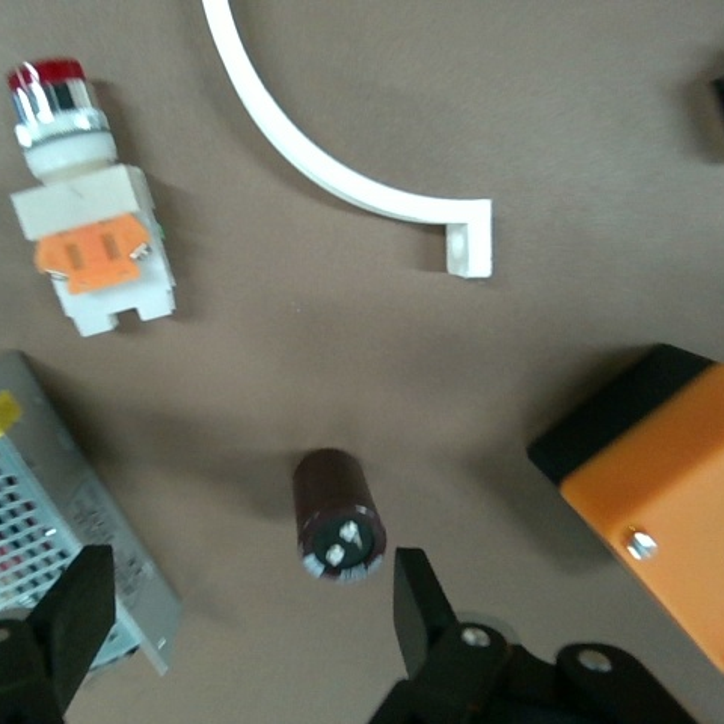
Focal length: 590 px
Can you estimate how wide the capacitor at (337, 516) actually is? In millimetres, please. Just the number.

26

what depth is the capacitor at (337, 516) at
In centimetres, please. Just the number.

18.5

